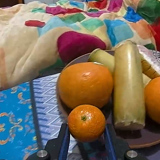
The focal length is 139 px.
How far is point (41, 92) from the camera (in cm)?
20.8
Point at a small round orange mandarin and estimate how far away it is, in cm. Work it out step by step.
Pixel: (86, 122)
Endpoints: (67, 123), (105, 123)
Size in pixels = 105 - 67 = 38 px
True size ≈ 3.2 cm
Distance = focal length × true size / size in pixels = 139 × 3.2 / 38 = 11.7 cm
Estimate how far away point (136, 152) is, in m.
0.08
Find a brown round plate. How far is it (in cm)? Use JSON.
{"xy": [152, 139], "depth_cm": 13.7}
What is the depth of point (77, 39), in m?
0.36
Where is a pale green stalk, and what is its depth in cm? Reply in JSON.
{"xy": [129, 92], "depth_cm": 14.2}
